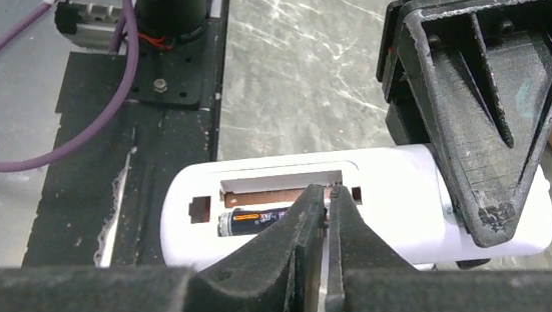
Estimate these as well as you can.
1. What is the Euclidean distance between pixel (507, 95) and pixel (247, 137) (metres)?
0.287 metres
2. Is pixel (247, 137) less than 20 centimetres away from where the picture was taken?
no
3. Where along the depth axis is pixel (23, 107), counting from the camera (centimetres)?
38.7 centimetres
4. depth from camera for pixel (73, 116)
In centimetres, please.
38.9 centimetres
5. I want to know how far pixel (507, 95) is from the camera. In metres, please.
0.146 metres
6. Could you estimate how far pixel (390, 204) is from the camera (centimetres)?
14.7 centimetres
